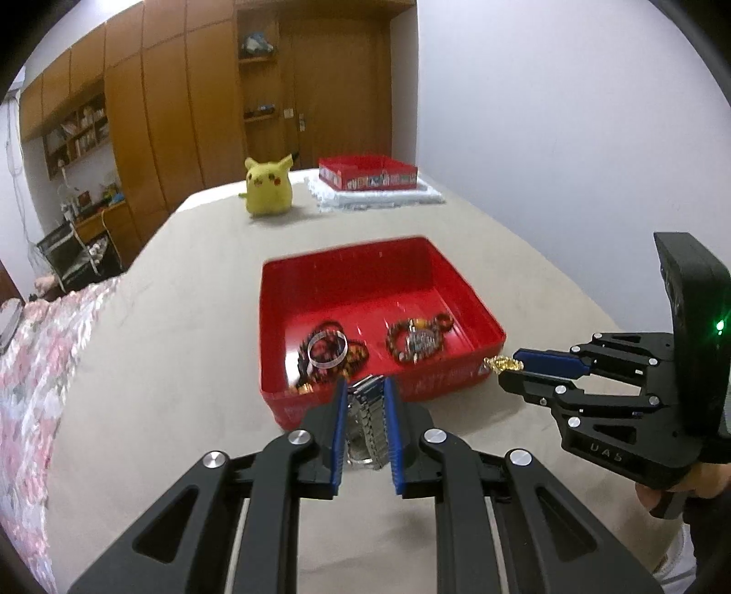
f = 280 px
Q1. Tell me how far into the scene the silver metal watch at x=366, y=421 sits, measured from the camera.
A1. 12.4 centimeters.

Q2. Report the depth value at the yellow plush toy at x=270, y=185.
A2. 60.6 centimeters.

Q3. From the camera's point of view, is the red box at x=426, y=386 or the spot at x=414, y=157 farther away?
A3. The spot at x=414, y=157.

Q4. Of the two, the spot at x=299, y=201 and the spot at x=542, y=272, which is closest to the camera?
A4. The spot at x=542, y=272.

